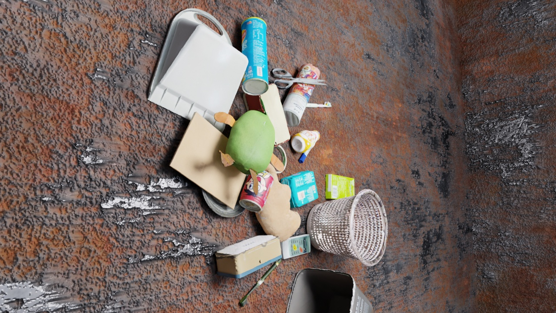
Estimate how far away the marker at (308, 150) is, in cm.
130.1
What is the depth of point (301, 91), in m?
1.21
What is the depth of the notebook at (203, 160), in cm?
96.0
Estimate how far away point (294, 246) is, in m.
1.18
